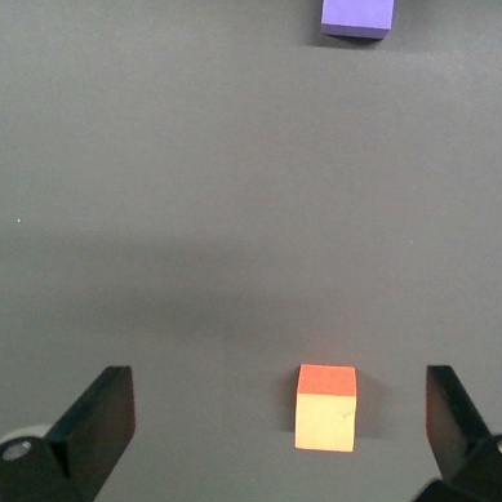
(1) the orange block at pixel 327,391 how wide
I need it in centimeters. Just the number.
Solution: 5.8
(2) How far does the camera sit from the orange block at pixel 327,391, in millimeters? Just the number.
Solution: 503
